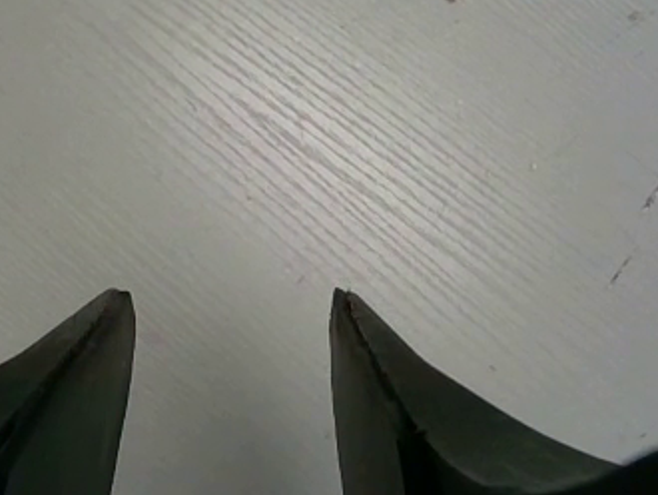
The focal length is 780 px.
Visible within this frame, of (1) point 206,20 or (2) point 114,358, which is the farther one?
(1) point 206,20

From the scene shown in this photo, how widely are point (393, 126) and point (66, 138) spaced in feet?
0.432

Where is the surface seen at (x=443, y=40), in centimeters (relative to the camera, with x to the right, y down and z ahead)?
(4.5, -8.3, 31.4)

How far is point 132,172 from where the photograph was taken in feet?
1.012

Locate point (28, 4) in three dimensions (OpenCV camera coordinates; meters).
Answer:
(-0.124, -0.100, 0.310)

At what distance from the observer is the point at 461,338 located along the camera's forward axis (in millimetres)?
310

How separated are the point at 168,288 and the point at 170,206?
33mm

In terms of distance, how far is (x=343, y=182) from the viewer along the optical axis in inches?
12.23

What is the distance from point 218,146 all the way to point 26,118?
0.080 metres

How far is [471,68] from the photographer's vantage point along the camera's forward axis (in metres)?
0.314

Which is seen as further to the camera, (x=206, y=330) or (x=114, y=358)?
(x=206, y=330)

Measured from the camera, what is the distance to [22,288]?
0.305 metres

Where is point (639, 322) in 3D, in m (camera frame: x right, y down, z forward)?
(0.119, 0.029, 0.312)

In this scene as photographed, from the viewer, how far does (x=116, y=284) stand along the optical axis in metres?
0.306

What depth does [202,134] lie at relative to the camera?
1.016ft

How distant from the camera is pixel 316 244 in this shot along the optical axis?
30.9cm

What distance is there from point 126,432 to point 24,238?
0.287 feet

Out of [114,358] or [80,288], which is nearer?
[114,358]

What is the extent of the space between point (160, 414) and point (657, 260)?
203 millimetres

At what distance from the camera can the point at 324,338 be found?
0.308 metres

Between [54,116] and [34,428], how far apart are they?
9.76 inches
